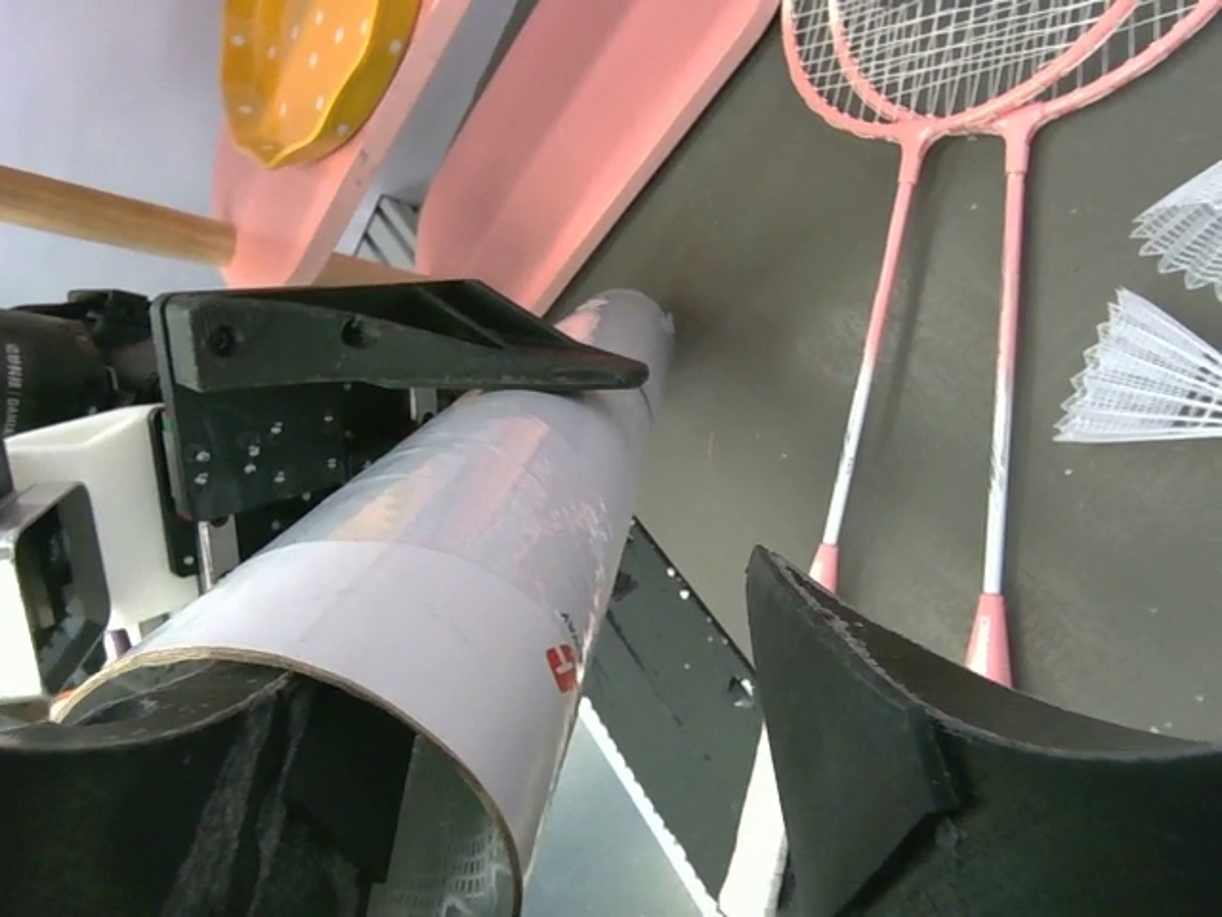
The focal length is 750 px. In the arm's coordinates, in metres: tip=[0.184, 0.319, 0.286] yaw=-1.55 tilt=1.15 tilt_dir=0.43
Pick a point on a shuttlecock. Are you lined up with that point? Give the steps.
Shuttlecock: at (1148, 386)
Where the gripper would land if lowered vertically: (978, 559)
Error right in the image ≈ 0.075 m
Error up in the image ≈ 0.067 m
Image right, in the arm's axes = (cos(yaw), sin(yaw)) = (cos(-1.55), sin(-1.55)) = (0.021, -1.000)
Image up, in the arm's axes = (-sin(yaw), cos(yaw)) = (1.000, 0.021)
Move = error right × image right + error up × image up = 0.075 × (0.021, -1.000) + 0.067 × (1.000, 0.021) = (0.069, -0.074) m
Target = tip + move = (0.184, 0.319) + (0.069, -0.074) = (0.253, 0.245) m
Length of the move = √(0.069² + (-0.074)²) = 0.101 m
Lined up (within 0.02 m)? 0.101 ≥ 0.02, so no
